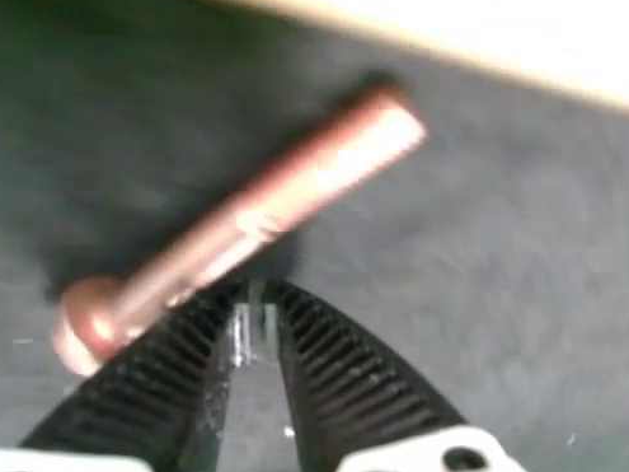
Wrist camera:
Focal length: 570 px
<question>nearer the camera? the spot at x=397, y=430 or the smooth metal bolt at x=240, y=225</question>
<answer>the spot at x=397, y=430</answer>
<question>What depth would a depth sensor at the camera report for the spot at x=356, y=71?</question>
<answer>around 10.1 centimeters</answer>
<question>Relative to the camera, is the spot at x=444, y=202 nearer than the spot at x=94, y=144?</question>
<answer>no</answer>
<question>What is the Euclidean distance between the smooth metal bolt at x=240, y=225 and the spot at x=444, y=202?</question>
<answer>around 4.6 centimeters</answer>
<question>Between the spot at x=94, y=144 and the spot at x=83, y=158, how far is it?</question>
<answer>around 0.4 centimeters</answer>
<question>Distance of the spot at x=24, y=244 from the lens?</question>
<answer>around 11.7 centimeters</answer>
<question>What depth does the camera see the spot at x=61, y=283 at?</question>
<answer>around 12.4 centimeters</answer>
<question>how far is the spot at x=24, y=244 from the spot at x=61, y=283 in real life</question>
<answer>around 1.2 centimeters</answer>
